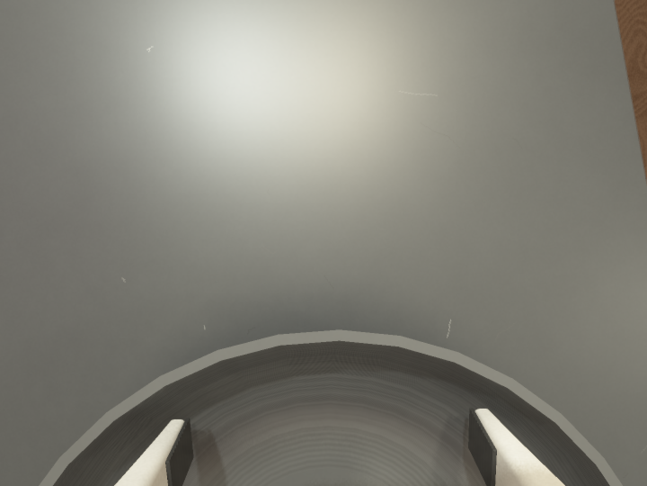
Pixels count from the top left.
> What's the 3D distance the spot at <579, 8> to the spot at <271, 145>?
134 millimetres
> I'd like the distance from the camera to the spot at <191, 78>.
186 millimetres
> From where this photo was taken, how far away is the spot at <191, 342>?
182 millimetres
> Distance between the spot at <191, 342> and the spot at <341, 164> please
88 millimetres
> From where this photo was taken, how far away is the spot at <271, 145>?
186 millimetres
> What's the camera depth reading for the spot at <482, 269>?
188 millimetres
> camera to the spot at <341, 164> distance pls
187 millimetres
